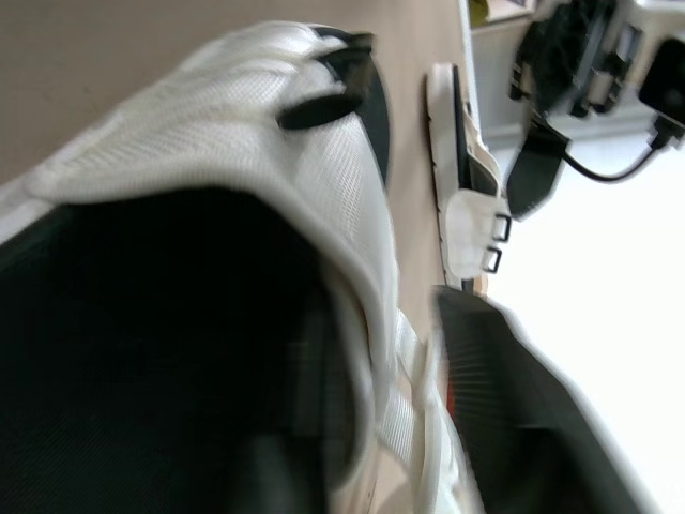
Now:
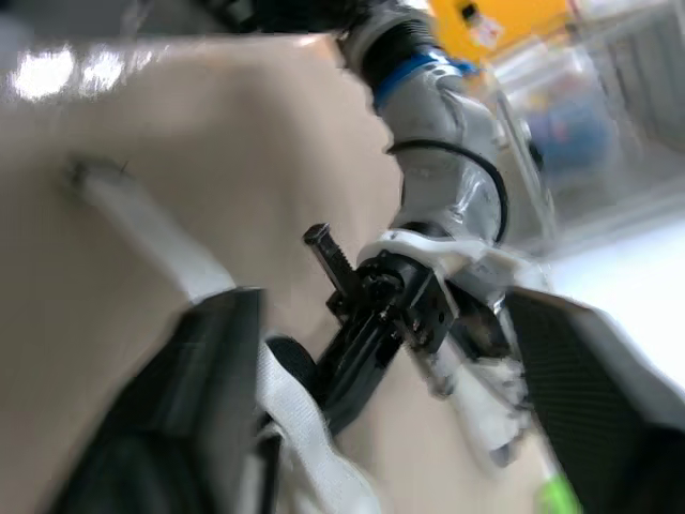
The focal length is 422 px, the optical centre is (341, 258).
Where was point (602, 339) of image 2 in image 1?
on the gripper
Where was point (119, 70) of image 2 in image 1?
out of view
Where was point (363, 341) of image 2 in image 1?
moved
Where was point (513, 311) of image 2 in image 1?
on the gripper
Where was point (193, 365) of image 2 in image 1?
on the gripper
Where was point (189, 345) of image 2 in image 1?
on the gripper
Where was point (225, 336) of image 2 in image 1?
on the gripper
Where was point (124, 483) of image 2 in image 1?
on the gripper
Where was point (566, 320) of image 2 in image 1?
on the gripper
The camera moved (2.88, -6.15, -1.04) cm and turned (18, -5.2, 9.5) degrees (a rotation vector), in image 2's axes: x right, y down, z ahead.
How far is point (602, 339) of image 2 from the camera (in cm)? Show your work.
In image 1: it moves with the camera, so can't triangulate
Estimated depth ~ 6.9 cm
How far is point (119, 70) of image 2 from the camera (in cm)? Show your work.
In image 1: out of view, so can't triangulate
Estimated depth ~ 20.5 cm
